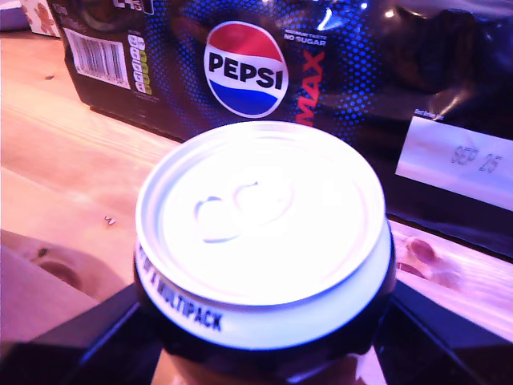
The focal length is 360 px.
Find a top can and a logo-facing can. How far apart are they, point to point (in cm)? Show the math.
Top can: pixel (260, 212), depth ≈ 7.9 cm
Logo-facing can: pixel (264, 249), depth ≈ 7.2 cm
Gap across the image ≈ 0.7 cm
Depth gap = 7.9 − 7.2 = 0.7 cm
Distance = √(gap across the image² + depth gap²) = √(0.7² + 0.7²) = 1.0 cm
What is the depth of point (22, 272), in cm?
20.6
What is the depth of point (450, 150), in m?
0.179
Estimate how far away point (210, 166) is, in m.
0.092
